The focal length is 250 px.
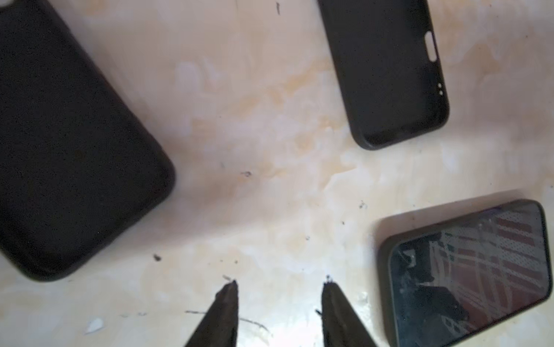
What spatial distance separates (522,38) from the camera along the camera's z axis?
0.643 feet

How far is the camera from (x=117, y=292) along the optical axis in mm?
129

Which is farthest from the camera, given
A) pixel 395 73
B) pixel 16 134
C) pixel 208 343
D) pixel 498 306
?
pixel 498 306

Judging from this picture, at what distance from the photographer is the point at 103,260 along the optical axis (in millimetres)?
127

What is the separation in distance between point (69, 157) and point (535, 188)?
0.325 metres

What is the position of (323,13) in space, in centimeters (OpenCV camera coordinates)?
(2.9, -9.4, 15.0)

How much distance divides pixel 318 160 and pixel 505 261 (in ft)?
0.539

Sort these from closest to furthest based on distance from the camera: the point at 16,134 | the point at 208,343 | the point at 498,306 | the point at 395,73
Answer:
the point at 208,343, the point at 16,134, the point at 395,73, the point at 498,306

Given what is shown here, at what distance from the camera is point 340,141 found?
0.158 meters

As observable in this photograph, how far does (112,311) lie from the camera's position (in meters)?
0.128

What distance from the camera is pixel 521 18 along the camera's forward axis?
0.641 ft

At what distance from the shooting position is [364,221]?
16.4 cm

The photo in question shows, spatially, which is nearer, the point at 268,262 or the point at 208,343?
the point at 208,343

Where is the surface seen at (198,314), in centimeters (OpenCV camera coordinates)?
(-4.2, 7.0, 13.9)

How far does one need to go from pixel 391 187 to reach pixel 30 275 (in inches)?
7.73

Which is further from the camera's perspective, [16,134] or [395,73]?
[395,73]

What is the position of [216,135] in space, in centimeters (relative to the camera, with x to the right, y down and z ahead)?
(-3.4, -2.0, 13.8)

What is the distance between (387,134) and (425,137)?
35 millimetres

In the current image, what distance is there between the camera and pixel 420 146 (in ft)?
0.571

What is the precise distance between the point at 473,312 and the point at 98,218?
0.244 m

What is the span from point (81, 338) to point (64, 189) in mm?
67

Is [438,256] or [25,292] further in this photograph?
[438,256]

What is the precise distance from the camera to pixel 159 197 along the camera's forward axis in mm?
127
